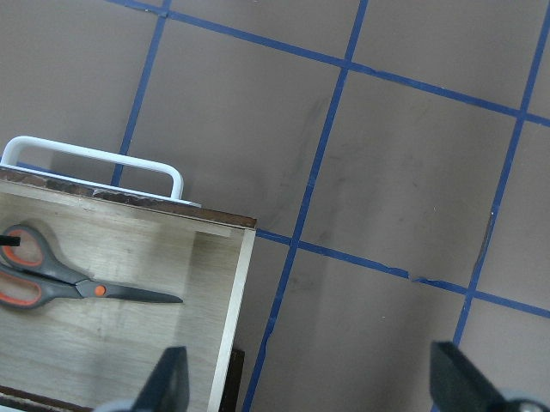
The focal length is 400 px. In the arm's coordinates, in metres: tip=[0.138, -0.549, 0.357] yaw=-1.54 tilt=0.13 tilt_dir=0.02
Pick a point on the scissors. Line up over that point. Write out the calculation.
Scissors: at (37, 279)
Where the gripper would land: (287, 260)
Error right in the image ≈ -0.247 m
Error up in the image ≈ 0.000 m
Image right, in the arm's axes = (cos(yaw), sin(yaw)) = (cos(-1.54), sin(-1.54)) = (0.031, -1.000)
Image up, in the arm's axes = (-sin(yaw), cos(yaw)) = (1.000, 0.031)
Move = error right · image right + error up · image up = -0.247 · (0.031, -1.000) + 0.000 · (1.000, 0.031) = (-0.008, 0.247) m
Target = tip + move = (0.138, -0.549) + (-0.008, 0.247) = (0.130, -0.302) m
Distance to move = √((-0.008)² + 0.247²) = 0.247 m
Lined up before moving (within 0.02 m)? 0.247 ≥ 0.02, so no
